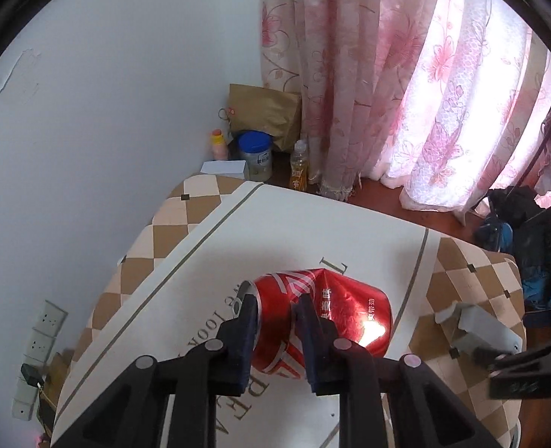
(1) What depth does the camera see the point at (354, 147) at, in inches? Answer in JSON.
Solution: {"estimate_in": 27.2}
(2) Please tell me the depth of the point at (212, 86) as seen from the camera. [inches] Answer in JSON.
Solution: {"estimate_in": 29.2}
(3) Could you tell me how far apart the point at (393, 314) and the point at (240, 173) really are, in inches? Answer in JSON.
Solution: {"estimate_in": 28.3}
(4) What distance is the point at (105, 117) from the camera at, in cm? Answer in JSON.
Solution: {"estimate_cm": 40.4}
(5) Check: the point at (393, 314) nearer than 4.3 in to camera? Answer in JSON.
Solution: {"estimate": false}
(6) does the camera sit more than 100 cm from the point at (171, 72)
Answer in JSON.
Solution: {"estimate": false}
